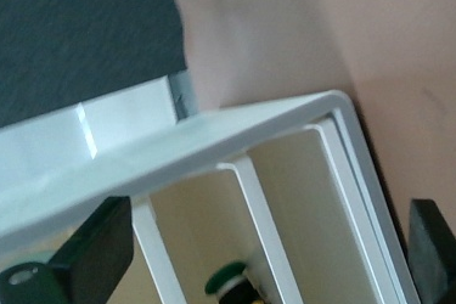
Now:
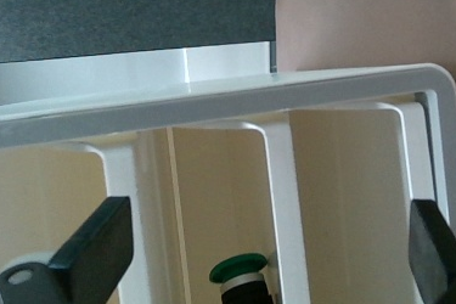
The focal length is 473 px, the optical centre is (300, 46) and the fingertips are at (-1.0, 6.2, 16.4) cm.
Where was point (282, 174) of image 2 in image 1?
[255, 196]
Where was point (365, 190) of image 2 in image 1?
[309, 191]
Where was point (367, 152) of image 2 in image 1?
[304, 163]
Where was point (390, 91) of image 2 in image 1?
[311, 116]
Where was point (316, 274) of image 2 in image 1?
[294, 263]
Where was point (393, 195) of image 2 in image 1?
[328, 190]
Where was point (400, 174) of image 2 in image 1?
[330, 174]
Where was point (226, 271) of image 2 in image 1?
[217, 283]
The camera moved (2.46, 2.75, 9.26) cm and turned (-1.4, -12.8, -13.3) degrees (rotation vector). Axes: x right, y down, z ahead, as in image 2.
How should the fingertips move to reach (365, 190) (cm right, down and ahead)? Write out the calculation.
Same point in image 1: (309, 191)
Lens distortion: small
Corrected for the turn = (309, 191) rotated by (1.4, 12.8, 13.3) degrees = (382, 192)
Parallax in x = 382 - 365 = 17 px
Pixels from centre = 382 - 300 = 82 px
Depth = (focal length * move right - pixels from centre * move ahead) / parallax = (473 * 2.46 - 82 * 9.26) / 17 = (1163.58 - 759.32) / 17 = 404.26 / 17 = 23.8 cm
Right of the camera = (x - centre x) * depth / focal length = (365 - 300) * 23.8 / 473 = 3.3 cm
Down from the camera = (y - centre y) * depth / focal length = (190 - 46) * 23.8 / 473 = 7.2 cm
From the fingertips = (right, down, depth) - fingertips = (3.3, 7.2, 23.8) - (-1.0, 6.2, 16.4) = (4.3, 1.0, 7.4) cm
Between the fingers? no
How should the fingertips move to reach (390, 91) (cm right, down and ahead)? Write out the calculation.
Same point in image 1: (311, 116)
Lens distortion: small
Corrected for the turn = (311, 116) rotated by (1.4, 12.8, 13.3) degrees = (402, 119)
Parallax in y = 119 - 91 = 28 px
Pixels from centre = 119 - 46 = 73 px
Depth = (focal length * move down - pixels from centre * move ahead) / parallax = (473 * 2.75 - 73 * 9.26) / 28 = (1300.75 - 675.98) / 28 = 624.77 / 28 = 22.3 cm
Right of the camera = (x - centre x) * depth / focal length = (390 - 300) * 22.3 / 473 = 4.2 cm
Down from the camera = (y - centre y) * depth / focal length = (91 - 46) * 22.3 / 473 = 2.1 cm
From the fingertips = (right, down, depth) - fingertips = (4.2, 2.1, 22.3) - (-1.0, 6.2, 16.4) = (5.2, -4.1, 5.9) cm
Between the fingers? no
